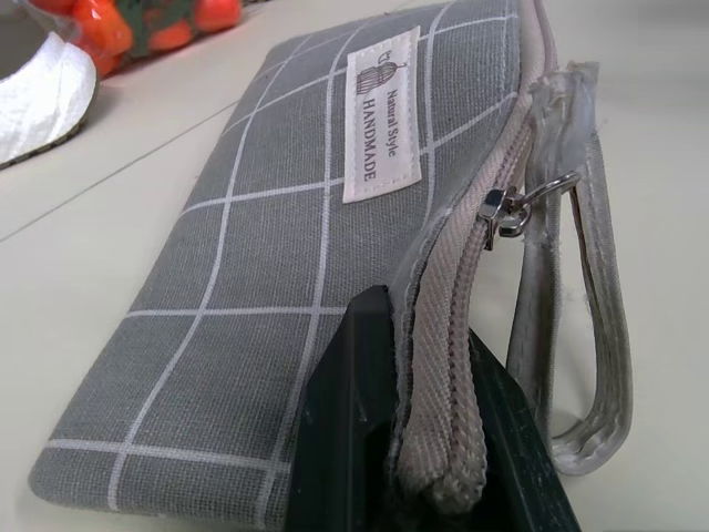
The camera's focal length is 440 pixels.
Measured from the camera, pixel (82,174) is 22.7 cm away.
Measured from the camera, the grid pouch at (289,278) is 11.7 cm away.
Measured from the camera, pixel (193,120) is 24.4 cm away.
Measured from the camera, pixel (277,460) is 8.4 cm away.
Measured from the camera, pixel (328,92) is 15.0 cm away.
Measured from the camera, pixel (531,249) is 9.4 cm away.
